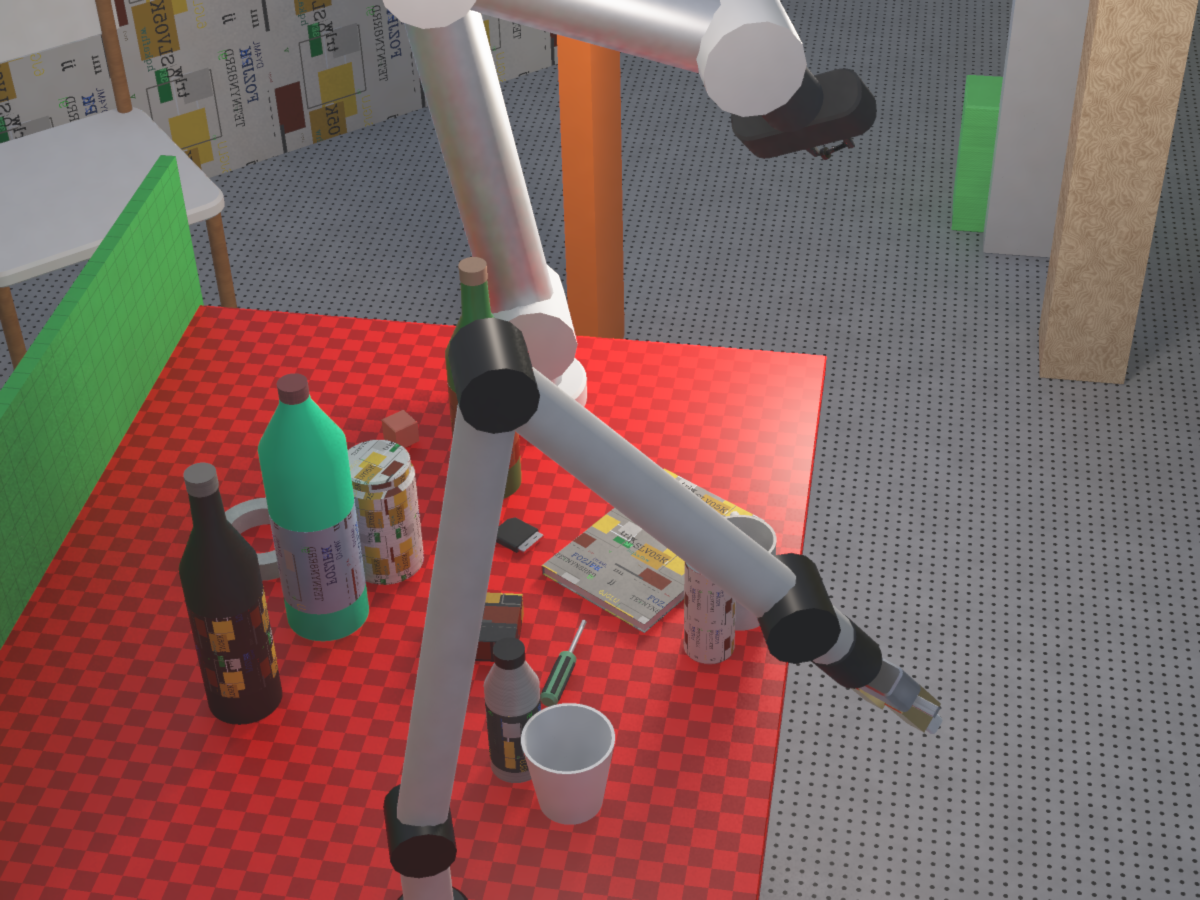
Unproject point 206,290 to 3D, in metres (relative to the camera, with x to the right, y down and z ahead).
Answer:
(-0.802, -0.325, 3.830)

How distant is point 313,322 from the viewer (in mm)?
2448

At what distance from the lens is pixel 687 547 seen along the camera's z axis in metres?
1.356

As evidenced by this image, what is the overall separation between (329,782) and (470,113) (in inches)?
28.17

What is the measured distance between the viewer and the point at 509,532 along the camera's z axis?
2.106m

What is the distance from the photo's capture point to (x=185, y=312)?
2.435m

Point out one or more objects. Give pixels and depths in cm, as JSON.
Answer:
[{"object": "bottle", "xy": [510, 708], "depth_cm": 176.9}]

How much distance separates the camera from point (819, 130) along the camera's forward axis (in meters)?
2.045

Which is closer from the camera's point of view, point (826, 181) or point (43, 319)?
point (43, 319)

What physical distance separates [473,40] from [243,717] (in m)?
0.737

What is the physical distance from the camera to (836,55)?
4.556 meters

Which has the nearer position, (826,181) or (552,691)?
(552,691)

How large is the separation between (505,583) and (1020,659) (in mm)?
1213

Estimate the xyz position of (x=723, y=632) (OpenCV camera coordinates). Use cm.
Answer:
(12.6, 18.7, 192.5)

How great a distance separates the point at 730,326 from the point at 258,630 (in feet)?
6.518

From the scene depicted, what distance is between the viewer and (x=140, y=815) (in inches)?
71.44

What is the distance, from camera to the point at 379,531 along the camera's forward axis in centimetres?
200.1
